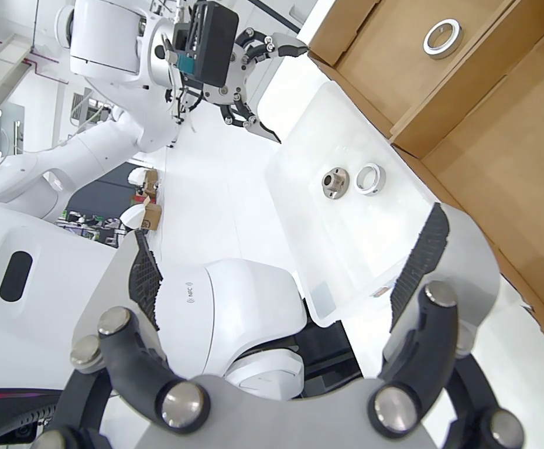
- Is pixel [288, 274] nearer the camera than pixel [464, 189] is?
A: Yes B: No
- B: No
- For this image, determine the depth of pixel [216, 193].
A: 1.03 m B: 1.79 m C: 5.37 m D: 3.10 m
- D: 3.10 m
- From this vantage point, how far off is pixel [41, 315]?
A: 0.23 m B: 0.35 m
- B: 0.35 m
